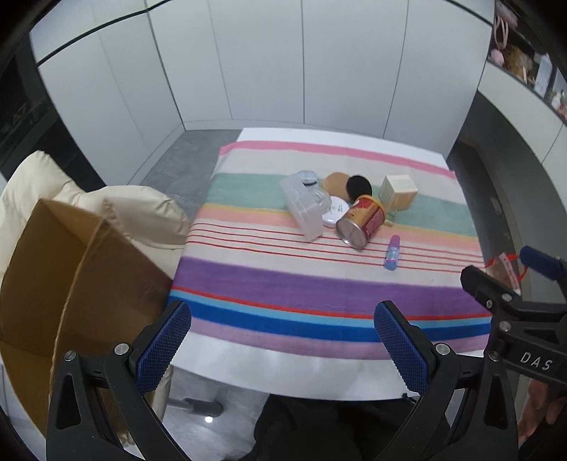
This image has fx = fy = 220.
Please tell me the depth of the spot at pixel (124, 332) as seen from the camera. [centimeters] Number only. Answer: 20.5
Distance, the spot at pixel (124, 332) to the cream jacket at (135, 209)? [centimeters] Number only. Answer: 22.5
Given 17 centimeters, is the cream jacket at (135, 209) nearer the camera than that? Write 1 for yes and 0 for no. Answer: 0
The white round compact at (334, 211) is how far from the camera? [centimeters] Number only. Answer: 34.0
What is the depth value of the spot at pixel (398, 316)? [centimeters] Number only. Answer: 8.6
Estimate how far from the lens the spot at pixel (453, 207) is. [centimeters] Number only. Answer: 35.2
What is the depth value of the spot at pixel (250, 410)? [centimeters] Number only. Answer: 54.5
